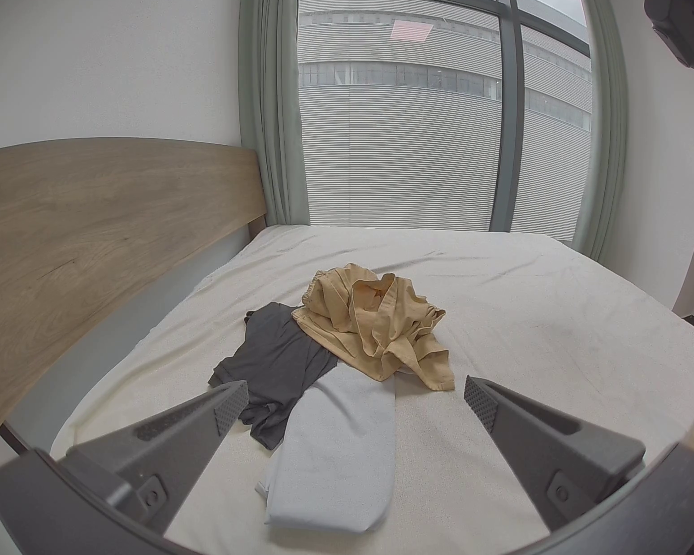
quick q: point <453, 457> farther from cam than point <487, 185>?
No.
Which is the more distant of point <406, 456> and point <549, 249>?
Point <549, 249>.
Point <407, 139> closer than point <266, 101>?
No.
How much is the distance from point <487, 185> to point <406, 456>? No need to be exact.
~172 cm.
